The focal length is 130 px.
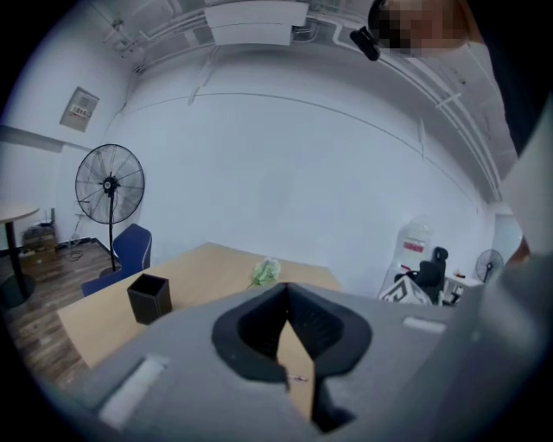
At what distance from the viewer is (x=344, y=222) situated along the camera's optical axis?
1.06 m

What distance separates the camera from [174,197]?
1.03 metres

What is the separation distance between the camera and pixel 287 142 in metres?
1.04

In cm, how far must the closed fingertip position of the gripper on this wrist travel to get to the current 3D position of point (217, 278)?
63.6

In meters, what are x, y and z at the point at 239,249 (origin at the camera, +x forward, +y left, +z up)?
(1.058, 0.363, -0.262)

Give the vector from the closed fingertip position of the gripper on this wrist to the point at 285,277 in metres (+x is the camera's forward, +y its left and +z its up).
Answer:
(0.677, -0.012, -0.327)

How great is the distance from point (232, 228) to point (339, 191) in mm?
961

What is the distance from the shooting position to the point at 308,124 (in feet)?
3.40

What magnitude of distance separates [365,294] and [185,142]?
2399mm

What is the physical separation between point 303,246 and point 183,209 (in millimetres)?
1142

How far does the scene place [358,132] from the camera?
1046 millimetres

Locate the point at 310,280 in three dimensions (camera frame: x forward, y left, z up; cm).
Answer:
(81.7, -19.0, -41.9)

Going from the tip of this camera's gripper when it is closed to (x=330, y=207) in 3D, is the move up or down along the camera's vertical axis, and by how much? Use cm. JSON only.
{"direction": "up", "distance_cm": 14.5}

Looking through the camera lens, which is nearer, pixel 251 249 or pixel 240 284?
pixel 240 284

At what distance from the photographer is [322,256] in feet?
3.51

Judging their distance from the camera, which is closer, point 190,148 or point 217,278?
point 217,278

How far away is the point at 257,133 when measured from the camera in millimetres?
1030

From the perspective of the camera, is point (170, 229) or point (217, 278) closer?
point (217, 278)

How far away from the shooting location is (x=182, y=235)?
104.1 centimetres

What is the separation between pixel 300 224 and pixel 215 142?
107.6cm

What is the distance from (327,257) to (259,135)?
122.9 centimetres

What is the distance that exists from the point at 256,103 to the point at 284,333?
169.3cm

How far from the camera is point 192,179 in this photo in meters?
1.03

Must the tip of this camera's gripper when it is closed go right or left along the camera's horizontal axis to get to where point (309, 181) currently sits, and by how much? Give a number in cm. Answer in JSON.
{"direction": "right", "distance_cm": 22.1}

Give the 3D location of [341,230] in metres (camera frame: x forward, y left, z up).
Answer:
(1.066, -0.514, -0.102)
